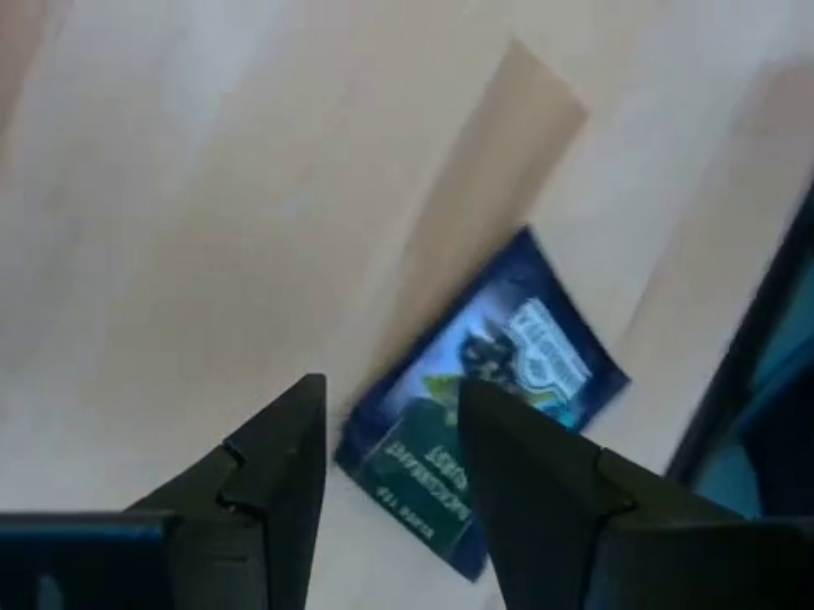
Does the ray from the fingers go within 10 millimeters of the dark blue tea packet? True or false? False.
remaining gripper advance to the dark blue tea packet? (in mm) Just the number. 38
